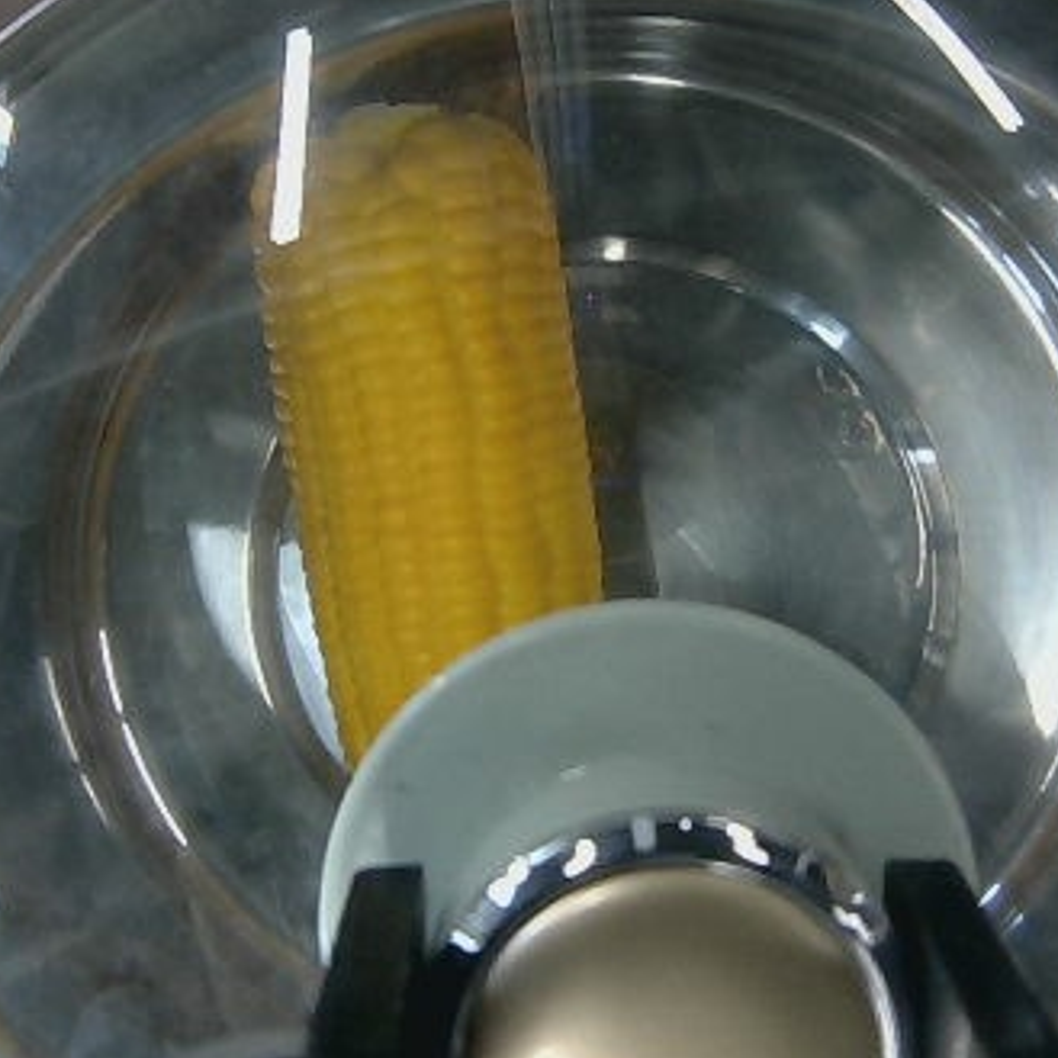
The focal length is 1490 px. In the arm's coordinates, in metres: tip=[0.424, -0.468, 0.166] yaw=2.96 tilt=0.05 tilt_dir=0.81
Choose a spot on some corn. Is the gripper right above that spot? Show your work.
Corn: at (416, 307)
Spot straight below the gripper: (654, 944)
Gap right in the image ≈ -0.032 m
Gap up in the image ≈ 0.063 m
Image right, in the arm's axes = (cos(yaw), sin(yaw)) = (cos(2.96), sin(2.96)) = (-0.984, 0.181)
Image up, in the arm's axes = (-sin(yaw), cos(yaw)) = (-0.181, -0.984)
Move = gap right × image right + gap up × image up = -0.032 × (-0.984, 0.181) + 0.063 × (-0.181, -0.984) = (0.020, -0.068) m
Goal = tip + move = (0.424, -0.468) + (0.020, -0.068) = (0.444, -0.536) m
Distance to move = √(0.020² + (-0.068)²) = 0.071 m
Lined up (within 0.02 m)? 0.071 ≥ 0.02, so no
